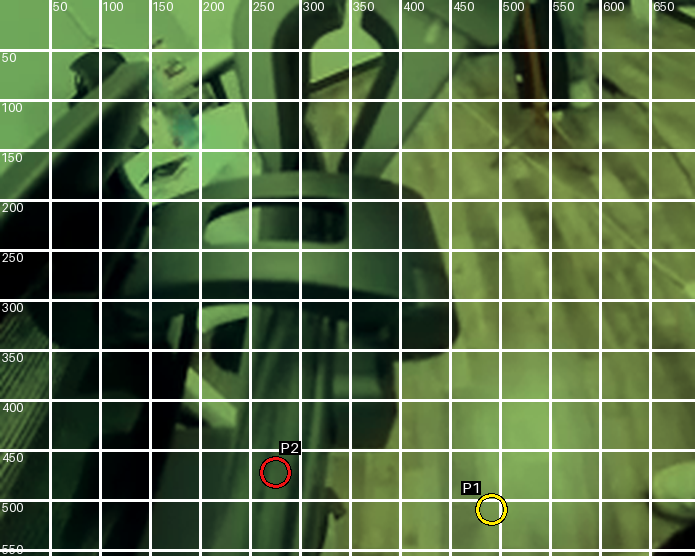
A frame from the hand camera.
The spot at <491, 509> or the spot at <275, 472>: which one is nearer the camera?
spot at <275, 472>
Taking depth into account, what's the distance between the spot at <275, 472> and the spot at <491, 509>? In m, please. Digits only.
1.064
